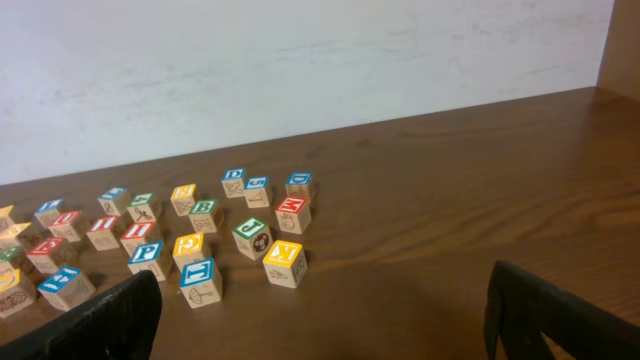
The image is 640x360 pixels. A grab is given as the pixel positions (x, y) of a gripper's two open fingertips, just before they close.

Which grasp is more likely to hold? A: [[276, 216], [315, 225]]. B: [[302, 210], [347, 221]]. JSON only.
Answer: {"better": "A", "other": "finger_hits_object"}

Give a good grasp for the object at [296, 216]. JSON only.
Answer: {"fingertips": [[273, 216], [313, 232]]}

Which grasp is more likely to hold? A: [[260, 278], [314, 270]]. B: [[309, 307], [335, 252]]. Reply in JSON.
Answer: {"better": "A", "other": "misses"}

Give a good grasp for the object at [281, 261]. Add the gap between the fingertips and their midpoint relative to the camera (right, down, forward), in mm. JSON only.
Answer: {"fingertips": [[276, 299], [306, 246]], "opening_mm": 69, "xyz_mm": [-24, 91, 317]}

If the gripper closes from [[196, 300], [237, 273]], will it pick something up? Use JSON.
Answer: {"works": false, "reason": "finger_hits_object"}

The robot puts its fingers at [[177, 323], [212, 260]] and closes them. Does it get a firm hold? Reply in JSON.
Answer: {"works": false, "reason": "blocked"}

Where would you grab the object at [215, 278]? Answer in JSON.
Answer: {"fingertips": [[178, 294], [233, 281]]}

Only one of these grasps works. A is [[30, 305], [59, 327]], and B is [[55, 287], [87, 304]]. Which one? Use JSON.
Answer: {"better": "B", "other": "slips"}

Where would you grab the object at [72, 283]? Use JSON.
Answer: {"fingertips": [[35, 324], [102, 269]]}

